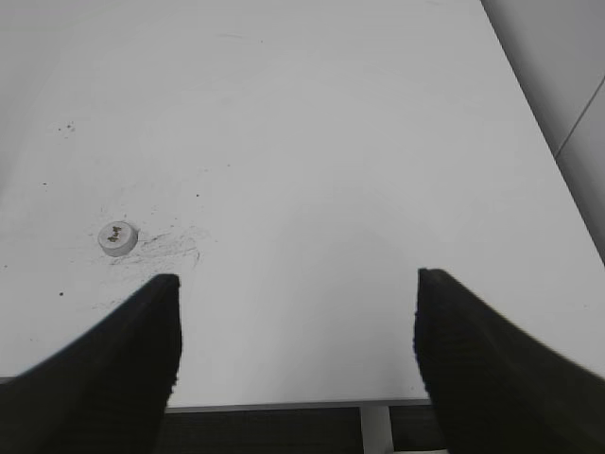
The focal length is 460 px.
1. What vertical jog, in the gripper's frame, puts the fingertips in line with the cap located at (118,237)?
0.112 m down
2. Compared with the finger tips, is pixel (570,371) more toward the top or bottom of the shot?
bottom
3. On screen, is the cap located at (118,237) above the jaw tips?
yes
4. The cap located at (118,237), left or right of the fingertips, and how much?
0.150 m left
